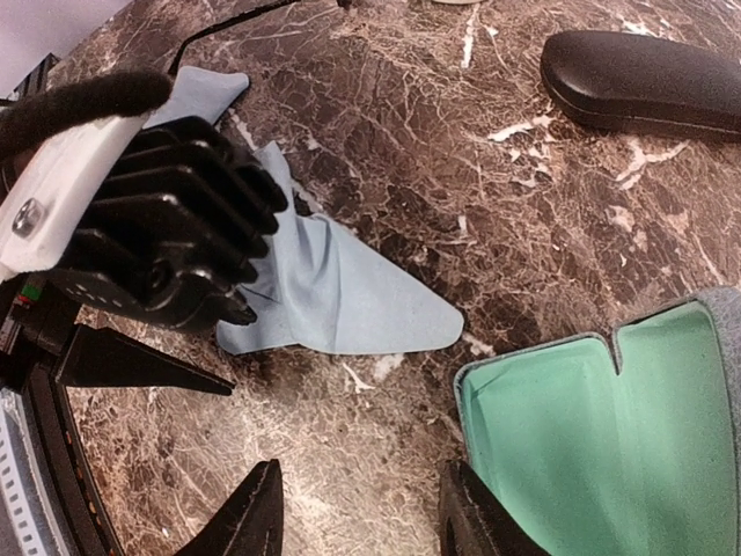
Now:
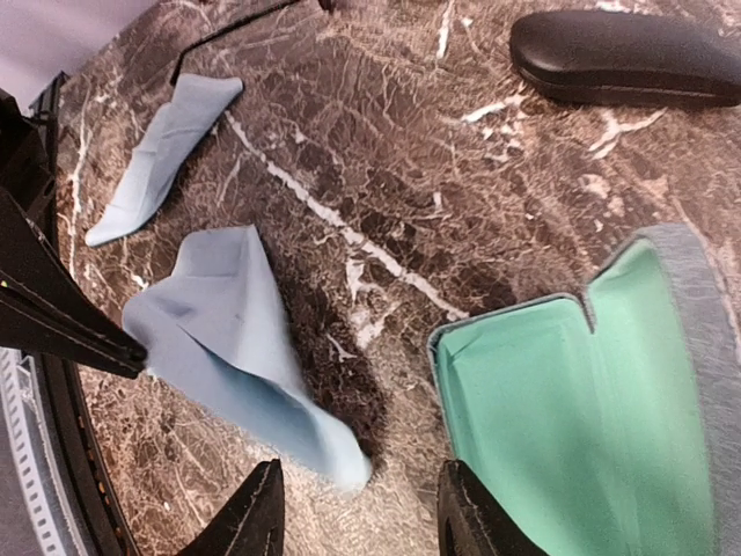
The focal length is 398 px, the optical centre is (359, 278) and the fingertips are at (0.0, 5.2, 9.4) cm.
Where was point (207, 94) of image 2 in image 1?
[210, 89]
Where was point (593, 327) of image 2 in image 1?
[619, 368]
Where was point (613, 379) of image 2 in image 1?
[634, 419]
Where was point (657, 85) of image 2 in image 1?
[687, 119]
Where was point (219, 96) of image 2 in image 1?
[223, 92]
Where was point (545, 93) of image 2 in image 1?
[576, 118]
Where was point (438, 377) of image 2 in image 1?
[463, 413]
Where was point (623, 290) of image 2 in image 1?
[654, 337]
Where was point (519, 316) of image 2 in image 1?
[545, 354]
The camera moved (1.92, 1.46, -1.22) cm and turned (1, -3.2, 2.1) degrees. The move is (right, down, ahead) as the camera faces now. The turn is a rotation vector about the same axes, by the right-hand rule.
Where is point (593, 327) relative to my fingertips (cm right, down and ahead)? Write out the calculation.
In image 1: (619, 368)
Lens distortion: too large to triangulate
Depth: about 13.8 cm
Right of the camera: about 9.3 cm
Down from the camera: about 1.9 cm
From the fingertips = (right, down, depth) - fingertips = (9.3, 1.9, 13.8) - (0.0, 5.2, 9.4) = (9.3, -3.3, 4.4) cm
Between the fingers? no
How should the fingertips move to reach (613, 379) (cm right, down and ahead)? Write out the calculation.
In image 1: (634, 419)
Lens distortion: too large to triangulate
Depth: about 12.9 cm
Right of the camera: about 9.8 cm
Down from the camera: about 3.9 cm
From the fingertips = (right, down, depth) - fingertips = (9.8, 3.9, 12.9) - (0.0, 5.2, 9.4) = (9.8, -1.3, 3.5) cm
Between the fingers? no
